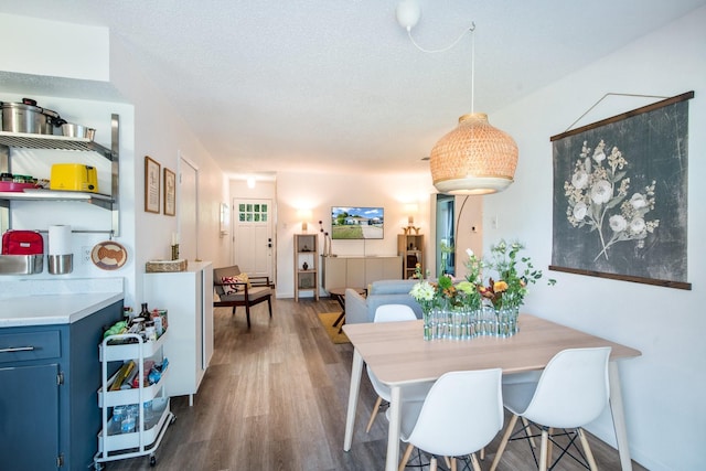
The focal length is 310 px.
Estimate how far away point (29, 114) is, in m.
1.708
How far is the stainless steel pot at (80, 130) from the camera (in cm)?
180.2
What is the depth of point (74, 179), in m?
1.774
